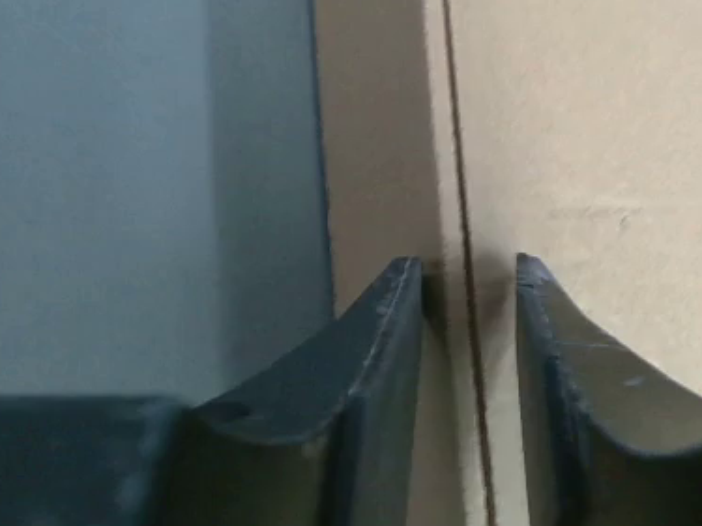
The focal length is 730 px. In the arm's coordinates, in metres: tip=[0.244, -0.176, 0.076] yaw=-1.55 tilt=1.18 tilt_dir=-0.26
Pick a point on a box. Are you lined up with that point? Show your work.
Box: pixel (611, 68)
Going straight down, the gripper lands at: (465, 275)
Error right in the image ≈ 0.038 m
Error up in the image ≈ 0.051 m
Image right, in the arm's axes = (cos(yaw), sin(yaw)) = (cos(-1.55), sin(-1.55)) = (0.021, -1.000)
Image up, in the arm's axes = (-sin(yaw), cos(yaw)) = (1.000, 0.021)
Move = error right × image right + error up × image up = 0.038 × (0.021, -1.000) + 0.051 × (1.000, 0.021) = (0.052, -0.037) m
New position = tip + move = (0.244, -0.176) + (0.052, -0.037) = (0.296, -0.213) m
Distance to move = √(0.052² + (-0.037)²) = 0.064 m
Lined up (within 0.02 m)? 0.064 ≥ 0.02, so no
